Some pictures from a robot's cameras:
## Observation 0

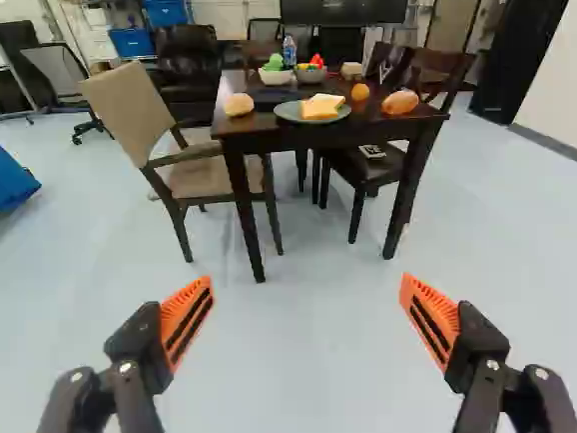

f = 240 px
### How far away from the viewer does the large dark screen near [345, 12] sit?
~319 cm

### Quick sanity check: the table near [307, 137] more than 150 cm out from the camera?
No

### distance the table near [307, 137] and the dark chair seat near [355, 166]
~49 cm

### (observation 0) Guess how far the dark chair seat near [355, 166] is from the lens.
~118 cm

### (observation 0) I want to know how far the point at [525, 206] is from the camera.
~155 cm

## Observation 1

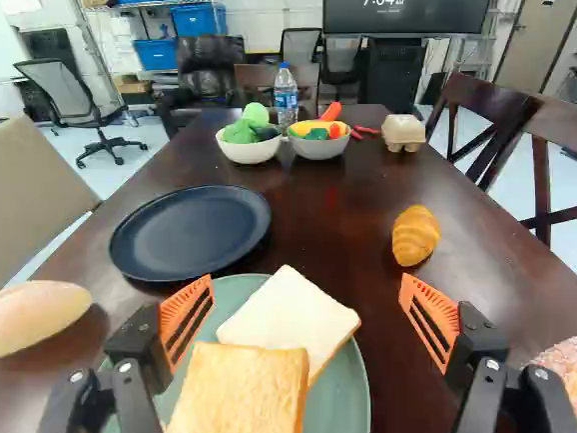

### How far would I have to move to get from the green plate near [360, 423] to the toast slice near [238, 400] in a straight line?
~10 cm

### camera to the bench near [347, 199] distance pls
~48 cm

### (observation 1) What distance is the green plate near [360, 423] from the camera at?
~18 cm

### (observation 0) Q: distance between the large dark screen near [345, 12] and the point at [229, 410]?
~419 cm

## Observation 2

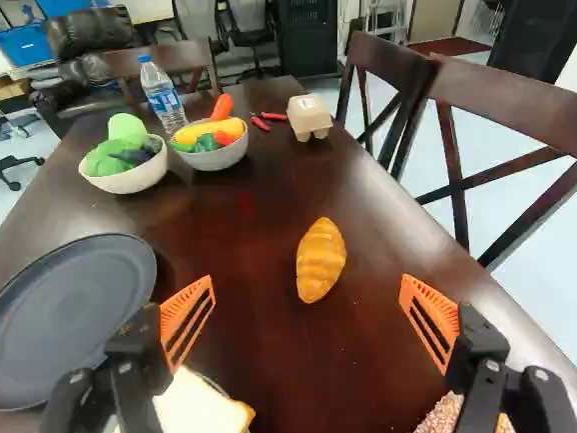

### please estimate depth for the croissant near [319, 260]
~31 cm

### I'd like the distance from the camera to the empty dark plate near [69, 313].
~34 cm

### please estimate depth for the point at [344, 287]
~32 cm

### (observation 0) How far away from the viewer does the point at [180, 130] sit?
~133 cm

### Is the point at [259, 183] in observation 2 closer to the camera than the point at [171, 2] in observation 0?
Yes

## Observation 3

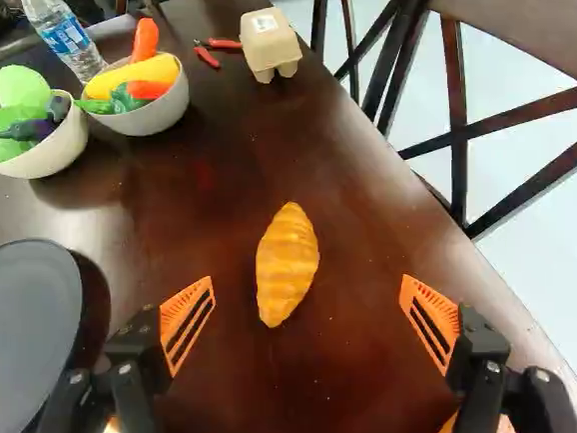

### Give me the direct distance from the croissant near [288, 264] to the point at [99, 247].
~27 cm

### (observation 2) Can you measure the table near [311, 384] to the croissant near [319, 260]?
~14 cm

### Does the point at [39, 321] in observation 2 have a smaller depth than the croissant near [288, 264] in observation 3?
No

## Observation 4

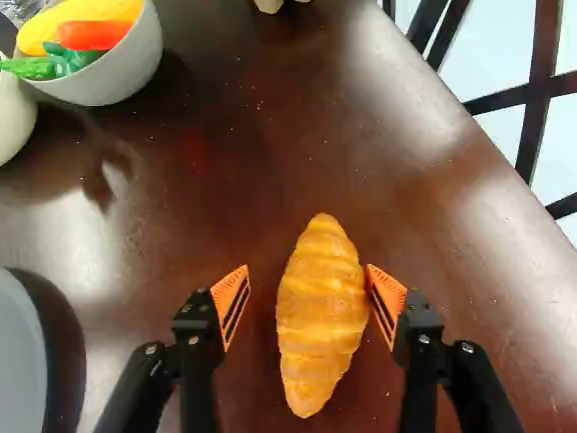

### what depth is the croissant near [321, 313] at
~15 cm

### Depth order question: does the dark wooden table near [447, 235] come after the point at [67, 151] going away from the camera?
No

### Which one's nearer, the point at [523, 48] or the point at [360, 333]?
The point at [360, 333]

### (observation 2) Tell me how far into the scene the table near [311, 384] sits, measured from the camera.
~24 cm

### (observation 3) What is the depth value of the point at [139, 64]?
~41 cm

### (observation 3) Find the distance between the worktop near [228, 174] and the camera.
~37 cm

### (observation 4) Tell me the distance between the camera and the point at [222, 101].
~29 cm

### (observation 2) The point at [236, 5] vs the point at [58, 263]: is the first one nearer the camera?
No

